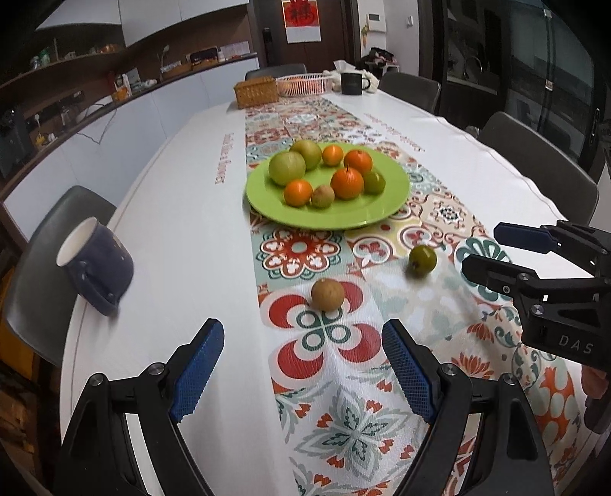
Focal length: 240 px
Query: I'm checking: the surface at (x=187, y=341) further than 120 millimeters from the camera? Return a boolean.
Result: true
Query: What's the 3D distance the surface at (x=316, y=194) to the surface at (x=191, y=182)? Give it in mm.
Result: The estimated distance from the surface at (x=191, y=182) to the surface at (x=316, y=194) is 251 millimeters.
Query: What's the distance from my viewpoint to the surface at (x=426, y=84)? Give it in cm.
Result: The surface at (x=426, y=84) lies at roughly 58 centimeters from the camera.
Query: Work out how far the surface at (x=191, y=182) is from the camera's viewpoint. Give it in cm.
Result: The surface at (x=191, y=182) has a depth from the camera of 37 centimeters.
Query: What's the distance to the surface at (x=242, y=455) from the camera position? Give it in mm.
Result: From where the picture was taken, the surface at (x=242, y=455) is about 121 millimeters away.
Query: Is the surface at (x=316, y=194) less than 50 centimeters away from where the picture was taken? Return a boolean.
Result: true
